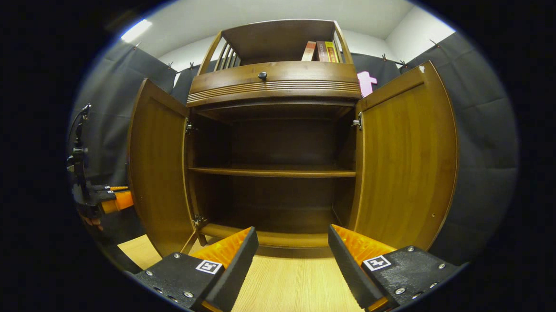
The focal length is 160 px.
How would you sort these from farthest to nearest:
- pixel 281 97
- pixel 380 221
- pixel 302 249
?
pixel 302 249, pixel 281 97, pixel 380 221

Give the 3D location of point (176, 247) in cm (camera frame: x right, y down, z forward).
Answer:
(-30.0, 29.7, 28.7)

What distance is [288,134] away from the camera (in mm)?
759

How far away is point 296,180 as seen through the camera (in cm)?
76.3

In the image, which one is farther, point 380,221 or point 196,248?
point 196,248

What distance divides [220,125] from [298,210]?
62.0 cm

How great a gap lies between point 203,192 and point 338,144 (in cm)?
60.9

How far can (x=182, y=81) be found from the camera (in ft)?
3.499

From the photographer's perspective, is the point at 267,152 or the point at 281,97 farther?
the point at 267,152

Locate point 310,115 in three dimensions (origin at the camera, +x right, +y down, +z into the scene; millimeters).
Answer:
(128, -184, 571)

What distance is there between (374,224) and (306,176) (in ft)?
0.750

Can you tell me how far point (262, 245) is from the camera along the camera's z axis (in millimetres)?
447

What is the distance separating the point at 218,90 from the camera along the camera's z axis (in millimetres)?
422

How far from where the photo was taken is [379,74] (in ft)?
2.592

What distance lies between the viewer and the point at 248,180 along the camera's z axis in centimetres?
79.7

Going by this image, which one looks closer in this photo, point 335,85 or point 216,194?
point 335,85

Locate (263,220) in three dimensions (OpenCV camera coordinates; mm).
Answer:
(-68, 330, 632)

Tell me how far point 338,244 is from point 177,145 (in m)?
0.480

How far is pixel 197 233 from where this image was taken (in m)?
0.446

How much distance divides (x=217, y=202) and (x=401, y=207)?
68.7 centimetres

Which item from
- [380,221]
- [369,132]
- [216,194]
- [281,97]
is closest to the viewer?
[380,221]

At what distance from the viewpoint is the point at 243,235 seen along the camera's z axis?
12.8 centimetres

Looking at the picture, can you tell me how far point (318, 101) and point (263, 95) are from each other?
0.509 feet
